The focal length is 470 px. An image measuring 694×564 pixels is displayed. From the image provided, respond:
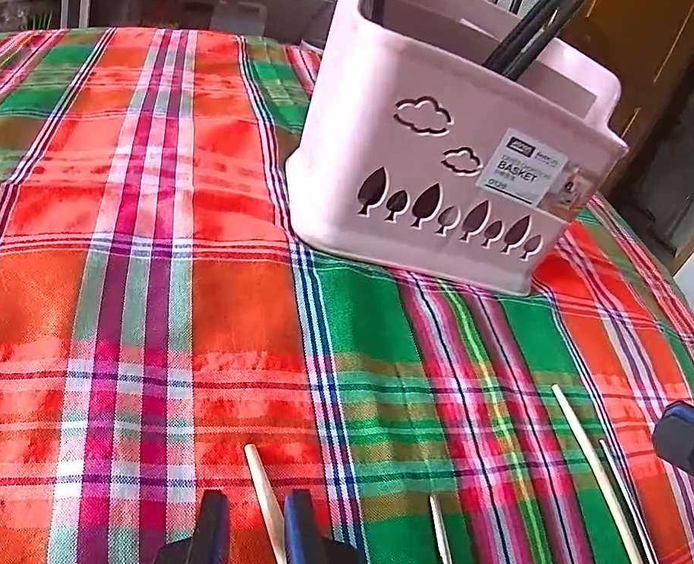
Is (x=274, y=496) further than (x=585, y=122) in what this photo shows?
No

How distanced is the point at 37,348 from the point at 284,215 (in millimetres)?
139

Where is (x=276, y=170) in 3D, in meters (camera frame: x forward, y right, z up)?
(0.267, -0.039, 0.066)

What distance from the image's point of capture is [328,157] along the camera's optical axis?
20.9cm

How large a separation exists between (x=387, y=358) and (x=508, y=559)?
92 mm

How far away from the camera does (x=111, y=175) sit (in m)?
0.21

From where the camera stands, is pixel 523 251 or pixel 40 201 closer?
pixel 40 201

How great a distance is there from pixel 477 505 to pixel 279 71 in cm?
39.5

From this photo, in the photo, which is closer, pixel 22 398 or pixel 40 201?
pixel 22 398

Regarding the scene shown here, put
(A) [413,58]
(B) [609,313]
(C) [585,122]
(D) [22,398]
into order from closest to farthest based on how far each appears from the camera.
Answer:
1. (D) [22,398]
2. (A) [413,58]
3. (C) [585,122]
4. (B) [609,313]

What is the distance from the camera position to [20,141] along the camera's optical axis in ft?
0.71

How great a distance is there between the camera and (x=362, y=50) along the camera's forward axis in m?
0.17

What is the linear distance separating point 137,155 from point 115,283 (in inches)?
3.98

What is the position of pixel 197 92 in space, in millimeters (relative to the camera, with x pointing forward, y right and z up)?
(323, -104, 148)

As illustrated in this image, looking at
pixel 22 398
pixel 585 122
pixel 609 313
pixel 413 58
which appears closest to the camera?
pixel 22 398

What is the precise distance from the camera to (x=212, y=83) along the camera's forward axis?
1.131 ft

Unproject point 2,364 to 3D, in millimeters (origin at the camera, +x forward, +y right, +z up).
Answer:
(123, -113, -22)

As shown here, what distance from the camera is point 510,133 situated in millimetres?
195

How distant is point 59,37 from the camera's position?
369 mm

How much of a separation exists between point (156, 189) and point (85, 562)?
17.2 cm

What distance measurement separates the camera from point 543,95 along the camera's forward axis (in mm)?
228

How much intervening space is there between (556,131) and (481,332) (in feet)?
0.34

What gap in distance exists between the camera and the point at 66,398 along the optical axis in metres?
0.12
